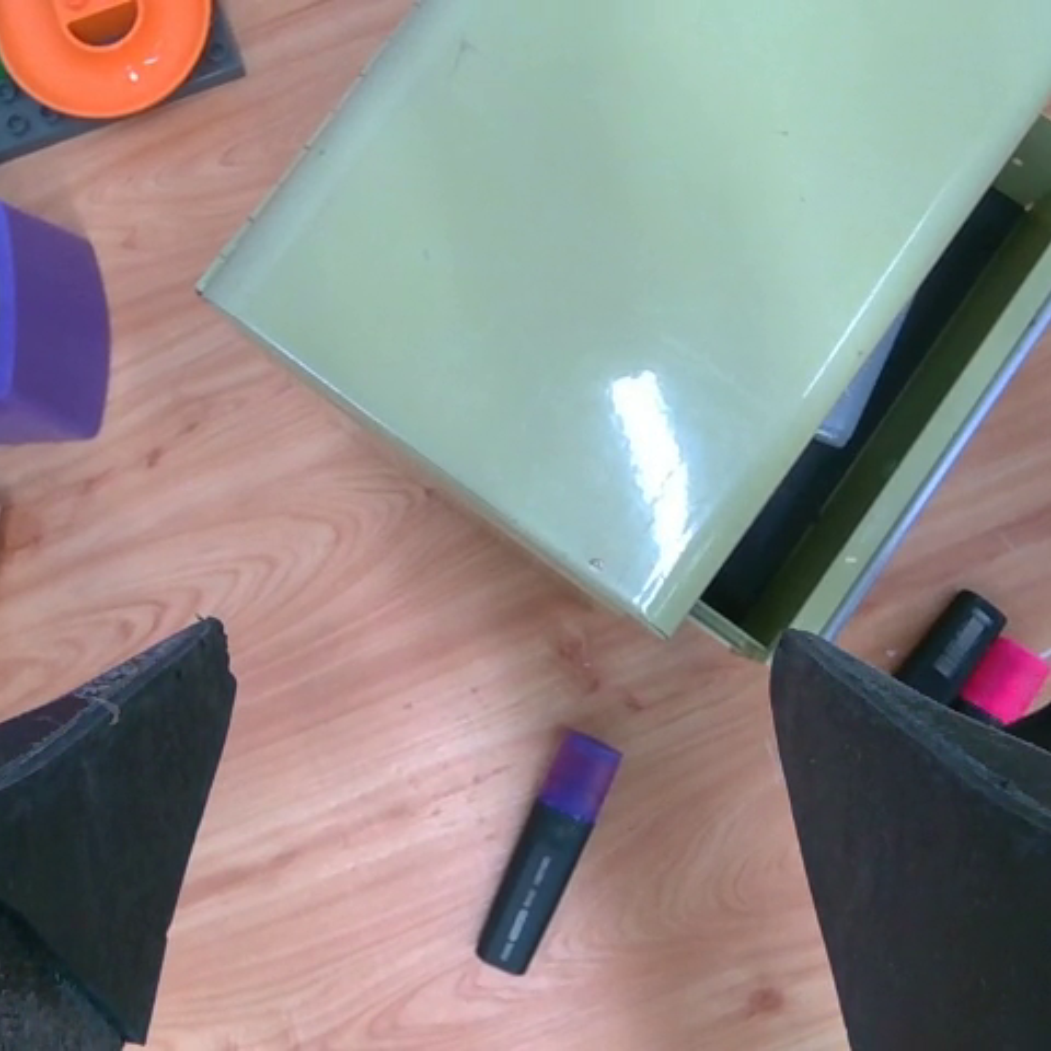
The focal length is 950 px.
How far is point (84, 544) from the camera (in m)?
0.425
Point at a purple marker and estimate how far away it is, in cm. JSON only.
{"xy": [557, 826], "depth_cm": 40.0}
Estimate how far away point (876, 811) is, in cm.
10.8
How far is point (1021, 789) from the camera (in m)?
0.085
